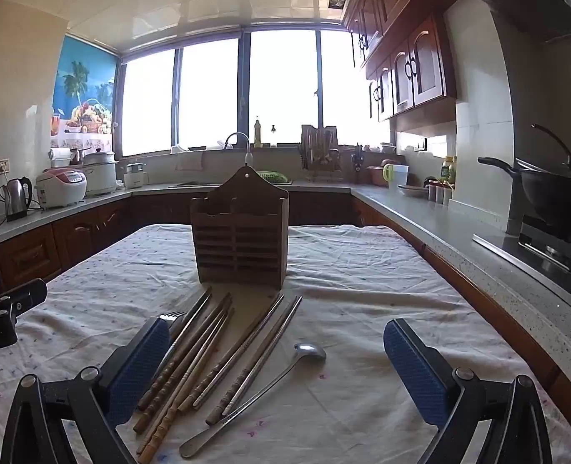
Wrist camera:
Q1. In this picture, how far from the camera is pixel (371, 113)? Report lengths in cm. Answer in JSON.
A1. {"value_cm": 177.9}

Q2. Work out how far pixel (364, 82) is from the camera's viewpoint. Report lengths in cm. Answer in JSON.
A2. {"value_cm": 181.1}

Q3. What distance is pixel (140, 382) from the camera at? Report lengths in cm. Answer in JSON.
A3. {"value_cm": 6.9}

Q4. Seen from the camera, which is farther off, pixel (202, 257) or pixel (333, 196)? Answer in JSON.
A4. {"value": "pixel (333, 196)"}

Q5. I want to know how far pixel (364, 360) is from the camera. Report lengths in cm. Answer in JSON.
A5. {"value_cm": 23.0}

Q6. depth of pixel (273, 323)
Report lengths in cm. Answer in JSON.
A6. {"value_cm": 30.1}

